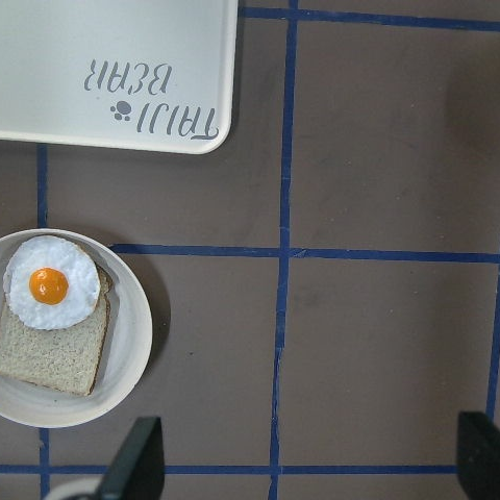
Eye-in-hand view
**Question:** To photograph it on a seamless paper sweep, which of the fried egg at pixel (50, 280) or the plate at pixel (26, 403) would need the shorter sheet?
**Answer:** the fried egg

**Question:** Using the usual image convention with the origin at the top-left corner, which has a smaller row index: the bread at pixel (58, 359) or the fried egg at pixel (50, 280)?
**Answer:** the fried egg

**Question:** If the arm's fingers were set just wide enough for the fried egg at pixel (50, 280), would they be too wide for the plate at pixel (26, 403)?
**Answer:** no

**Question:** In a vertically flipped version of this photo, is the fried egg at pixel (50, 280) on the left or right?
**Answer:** left

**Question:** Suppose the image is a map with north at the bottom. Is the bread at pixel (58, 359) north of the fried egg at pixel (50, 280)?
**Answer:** yes

